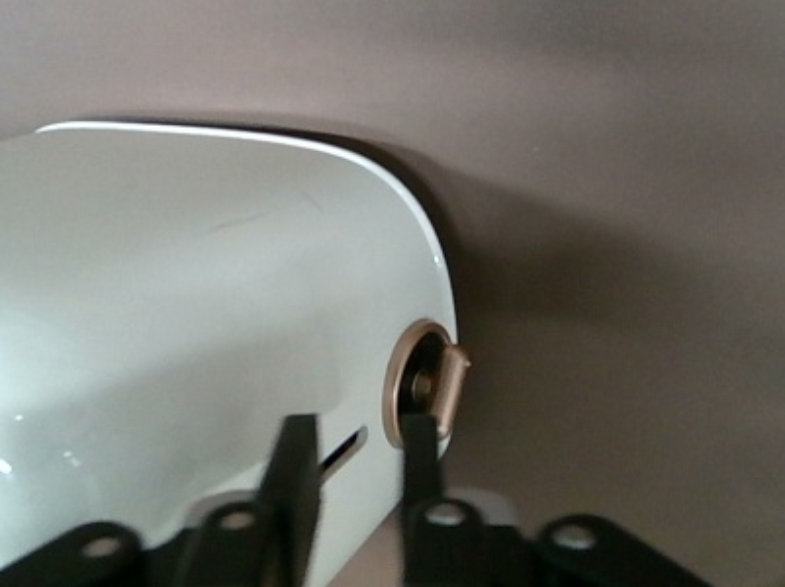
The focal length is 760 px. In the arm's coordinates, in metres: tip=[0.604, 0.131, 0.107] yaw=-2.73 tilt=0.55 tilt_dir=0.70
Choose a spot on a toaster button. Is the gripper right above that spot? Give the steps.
Toaster button: pixel (439, 388)
Going straight down, the gripper lands at: (554, 261)
Offset right in the image ≈ -0.020 m
Offset up in the image ≈ -0.030 m
Image right, in the arm's axes = (cos(yaw), sin(yaw)) = (cos(-2.73), sin(-2.73)) = (-0.916, -0.400)
Image up, in the arm's axes = (-sin(yaw), cos(yaw)) = (0.400, -0.916)
Move = offset right · image right + offset up · image up = -0.020 · (-0.916, -0.400) + (-0.030) · (0.400, -0.916) = (0.006, 0.035) m
Goal = tip + move = (0.604, 0.131) + (0.006, 0.035) = (0.610, 0.166) m
Length of the move = √(0.006² + 0.035²) = 0.036 m
Lined up (within 0.02 m)? 0.036 ≥ 0.02, so no
